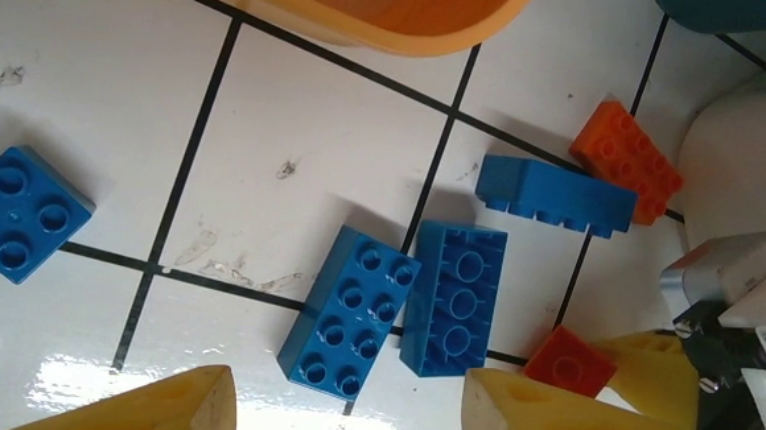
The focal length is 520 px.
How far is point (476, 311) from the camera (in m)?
0.226
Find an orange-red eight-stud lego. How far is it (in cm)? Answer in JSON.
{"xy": [625, 160], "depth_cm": 25.4}
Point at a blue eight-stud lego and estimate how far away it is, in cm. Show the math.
Position in the image: (349, 310)
Edge pixels: (311, 388), (383, 243)
Size in pixels = sqrt((383 - 311)^2 + (388 - 243)^2) = 162 px
Physical size ≈ 6.2 cm
Distance = focal length * physical size / size in pixels = 520 * 6.2 / 162 = 19.9 cm
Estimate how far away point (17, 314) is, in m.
0.181
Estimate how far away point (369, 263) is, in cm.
20.4
